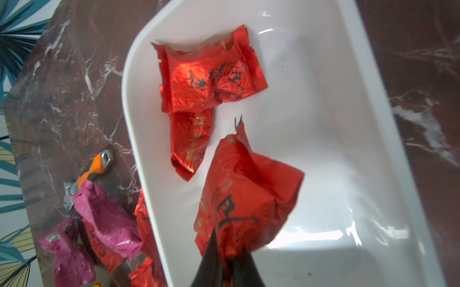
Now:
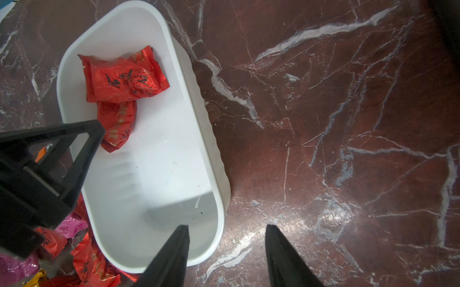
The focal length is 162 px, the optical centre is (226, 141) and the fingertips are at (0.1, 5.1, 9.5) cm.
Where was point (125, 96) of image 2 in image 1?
[209, 102]
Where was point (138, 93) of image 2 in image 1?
[221, 97]
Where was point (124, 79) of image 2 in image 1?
[212, 78]
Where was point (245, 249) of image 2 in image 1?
out of view
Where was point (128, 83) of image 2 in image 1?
[214, 84]
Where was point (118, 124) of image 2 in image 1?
[195, 140]
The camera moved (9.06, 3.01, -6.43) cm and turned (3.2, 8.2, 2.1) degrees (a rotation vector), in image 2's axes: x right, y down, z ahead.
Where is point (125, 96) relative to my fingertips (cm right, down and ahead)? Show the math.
Same point in image 1: (209, 102)
Lens distortion: small
Without the rotation = (209, 102) rotated by (-3.2, -8.2, -2.1) degrees = (184, 112)
Shift in x = 184 − 125 = 59 px
Pixels from centre = 184 − 226 = -42 px
Depth = (focal length × move right − pixels from centre × move ahead) / shift = (162 × 9.06 − (-42) × (-6.43)) / 59 = (1467.72 − 270.06) / 59 = 1197.66 / 59 = 20.3 cm
Right of the camera ≈ -12.7 cm
Down from the camera ≈ -5.3 cm
From the fingertips = (right, down, depth) − fingertips = (-12.7, -5.3, 20.3) − (0.1, 5.1, 9.5) = (-12.8, -10.4, 10.8) cm
Would closing now pinch that exact spot? no
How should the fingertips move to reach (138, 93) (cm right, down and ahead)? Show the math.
Same point in image 1: (221, 97)
Lens distortion: small
Without the rotation = (221, 97) rotated by (-3.2, -8.2, -2.1) degrees = (196, 107)
Shift in x = 196 − 138 = 58 px
Pixels from centre = 196 − 226 = -30 px
Depth = (focal length × move right − pixels from centre × move ahead) / shift = (162 × 9.06 − (-30) × (-6.43)) / 58 = (1467.72 − 192.9) / 58 = 1274.82 / 58 = 22.0 cm
Right of the camera ≈ -11.9 cm
Down from the camera ≈ -6.1 cm
From the fingertips = (right, down, depth) − fingertips = (-11.9, -6.1, 22.0) − (0.1, 5.1, 9.5) = (-12.0, -11.2, 12.5) cm
Would closing now pinch that exact spot? no
